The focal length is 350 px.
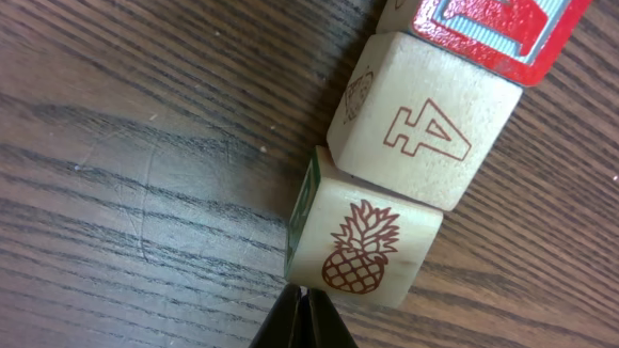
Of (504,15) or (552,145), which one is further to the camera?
(552,145)

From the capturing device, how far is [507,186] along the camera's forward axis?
4.37 inches

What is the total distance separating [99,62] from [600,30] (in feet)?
0.451

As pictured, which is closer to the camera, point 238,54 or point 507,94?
point 507,94

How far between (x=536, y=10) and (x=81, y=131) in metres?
0.115

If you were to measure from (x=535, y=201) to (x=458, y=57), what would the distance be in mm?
71

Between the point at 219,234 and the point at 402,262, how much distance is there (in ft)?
0.196

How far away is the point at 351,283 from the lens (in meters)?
0.084

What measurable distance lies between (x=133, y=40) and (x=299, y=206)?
0.063m

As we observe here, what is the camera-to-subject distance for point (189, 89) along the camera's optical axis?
0.096 meters

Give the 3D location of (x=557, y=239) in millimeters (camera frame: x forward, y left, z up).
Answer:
(119, -85, -22)

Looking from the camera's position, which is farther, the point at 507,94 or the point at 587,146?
the point at 587,146

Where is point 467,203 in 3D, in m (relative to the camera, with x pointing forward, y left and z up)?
(0.112, -0.051, -0.010)

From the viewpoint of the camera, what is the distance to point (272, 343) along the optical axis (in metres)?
0.062

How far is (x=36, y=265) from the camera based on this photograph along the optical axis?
11.3 cm

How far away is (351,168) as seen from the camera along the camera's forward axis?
7.5 cm

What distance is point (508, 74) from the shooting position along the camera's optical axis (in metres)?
0.069

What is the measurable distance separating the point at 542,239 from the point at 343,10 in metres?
0.100

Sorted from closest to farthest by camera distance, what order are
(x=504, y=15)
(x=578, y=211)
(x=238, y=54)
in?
(x=504, y=15) → (x=238, y=54) → (x=578, y=211)

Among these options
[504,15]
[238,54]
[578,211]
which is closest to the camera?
[504,15]

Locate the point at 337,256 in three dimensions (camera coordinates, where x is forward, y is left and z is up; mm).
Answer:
(81, -7, -19)

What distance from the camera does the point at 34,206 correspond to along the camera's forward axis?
0.106 meters

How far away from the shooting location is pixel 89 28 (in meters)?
0.090
